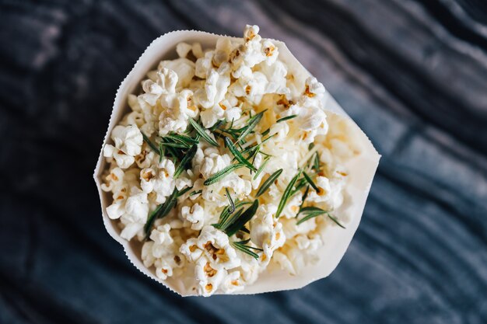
Query: Which of these is closer to the viewer: the rosemary sprig seen at 161,211 or the surface at 424,77?
Result: rosemary sprig seen at 161,211
Query: Which of these is closer to the viewer: the surface at 117,168 or the surface at 441,52?
Result: surface at 117,168
Query: Work out how far the surface at 60,180 is from the camera's viewpoint. (Unit: cm)
Result: 45.4
Query: How far is the rosemary leaf seen at 316,213 from where the picture was taken (cm)?
Result: 41.7
Query: If I'm looking through this camera, how far away is the white paper bag (cm)?
Result: 43.0
Query: How far does the white paper bag seen at 332,233 sit from the rosemary leaf seen at 316,213 (cm)?
Result: 2.1
